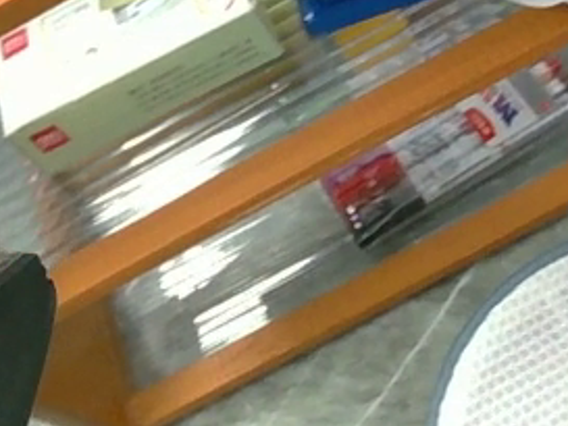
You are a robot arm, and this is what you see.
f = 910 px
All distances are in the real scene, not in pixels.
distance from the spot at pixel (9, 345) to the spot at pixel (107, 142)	245mm
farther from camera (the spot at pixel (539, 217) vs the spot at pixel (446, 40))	the spot at pixel (539, 217)
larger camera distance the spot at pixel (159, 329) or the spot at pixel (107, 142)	the spot at pixel (159, 329)
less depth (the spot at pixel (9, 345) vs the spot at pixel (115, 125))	the spot at pixel (9, 345)
